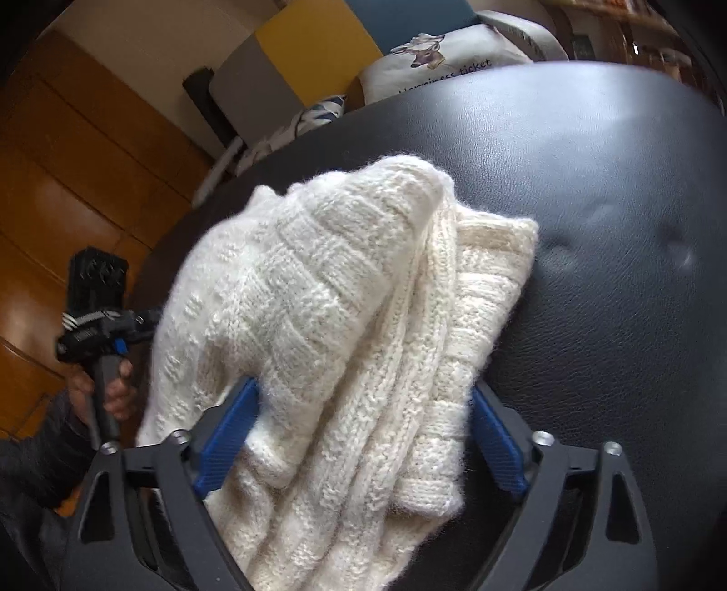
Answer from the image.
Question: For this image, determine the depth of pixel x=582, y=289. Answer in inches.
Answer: Its depth is about 3.9 inches.

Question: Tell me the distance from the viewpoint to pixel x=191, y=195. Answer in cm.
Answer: 139.9 centimetres, roughly.

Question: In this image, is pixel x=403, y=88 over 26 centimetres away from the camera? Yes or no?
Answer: Yes

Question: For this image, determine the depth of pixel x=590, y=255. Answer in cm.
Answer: That's 10.1 centimetres.

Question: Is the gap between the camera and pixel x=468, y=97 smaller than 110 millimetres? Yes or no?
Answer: No

